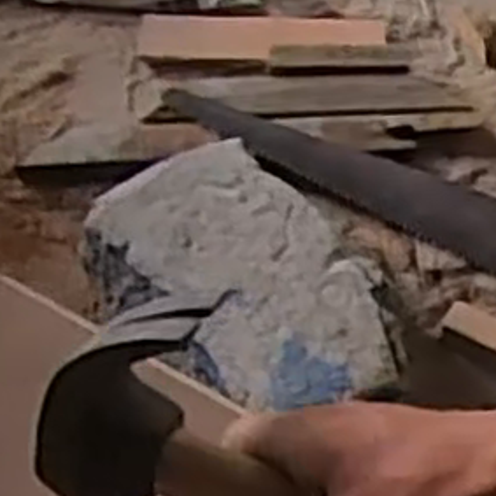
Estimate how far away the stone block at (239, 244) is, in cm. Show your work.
Edge pixels: (128, 180), (395, 389)
Physical span ≈ 19.8 cm
Span in the image = sqrt((395 - 128)^2 + (389 - 180)^2) = 339 px
Focal length ≈ 1290 px
Distance from the camera = focal length * physical span / span in the image = 1290 * 19.8 / 339 = 75.3 cm
